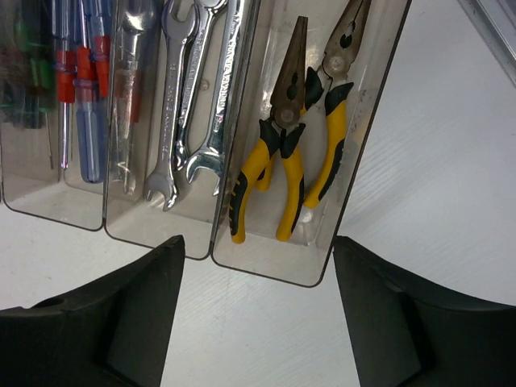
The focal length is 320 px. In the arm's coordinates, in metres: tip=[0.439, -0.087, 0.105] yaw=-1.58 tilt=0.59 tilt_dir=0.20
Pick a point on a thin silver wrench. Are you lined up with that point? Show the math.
Thin silver wrench: at (208, 157)
Going straight down, the gripper lands at: (279, 186)
Offset right in the picture: about -0.057 m
Offset up in the picture: about 0.024 m
Picture right, in the arm's axes = (cos(yaw), sin(yaw)) = (cos(-1.58), sin(-1.58)) = (-0.009, -1.000)
Picture up, in the arm's axes = (-sin(yaw), cos(yaw)) = (1.000, -0.009)
Move = offset right * picture right + offset up * picture up = -0.057 * (-0.009, -1.000) + 0.024 * (1.000, -0.009) = (0.025, 0.057) m
Target = tip + move = (0.439, -0.087) + (0.025, 0.057) = (0.464, -0.030) m
Length of the move = sqrt(0.025^2 + 0.057^2) = 0.062 m
Lined up (within 0.02 m)? 0.062 >= 0.02, so no
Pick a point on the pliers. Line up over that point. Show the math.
Pliers: at (287, 98)
Going straight down, the gripper lands at: (279, 186)
Offset right in the picture: about 0.007 m
Offset up in the picture: about 0.069 m
Picture right, in the arm's axes = (cos(yaw), sin(yaw)) = (cos(-1.58), sin(-1.58)) = (-0.009, -1.000)
Picture up, in the arm's axes = (-sin(yaw), cos(yaw)) = (1.000, -0.009)
Move = offset right * picture right + offset up * picture up = 0.007 * (-0.009, -1.000) + 0.069 * (1.000, -0.009) = (0.069, -0.008) m
Target = tip + move = (0.439, -0.087) + (0.069, -0.008) = (0.508, -0.095) m
Length of the move = sqrt(0.069^2 + (-0.008)^2) = 0.069 m
Lined up before moving (within 0.02 m)? 0.069 >= 0.02, so no
